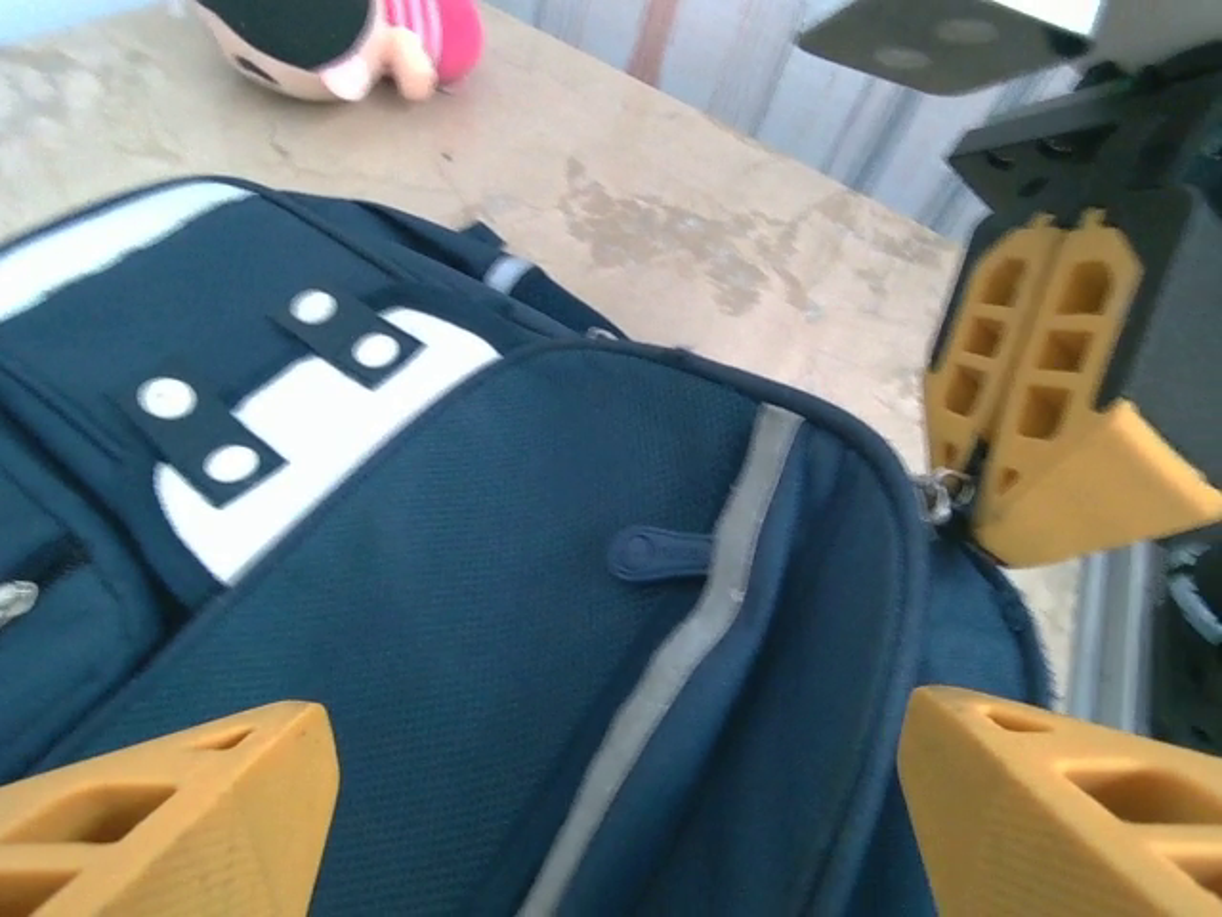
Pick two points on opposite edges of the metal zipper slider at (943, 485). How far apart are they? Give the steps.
True size: about 1.0 cm
Edges: (937, 468), (954, 515)
Size in the image = sqrt((954 - 937)^2 + (515 - 468)^2) = 50 px
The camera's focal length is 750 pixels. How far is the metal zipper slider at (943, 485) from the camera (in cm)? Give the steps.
Distance = focal length * true size / size in the image = 750 * 1.0 / 50 = 15.0 cm
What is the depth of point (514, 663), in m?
0.195
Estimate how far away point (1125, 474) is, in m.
0.130
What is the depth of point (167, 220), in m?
0.289
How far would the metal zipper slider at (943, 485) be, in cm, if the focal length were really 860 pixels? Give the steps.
Distance = focal length * true size / size in the image = 860 * 1.0 / 50 = 17.2 cm
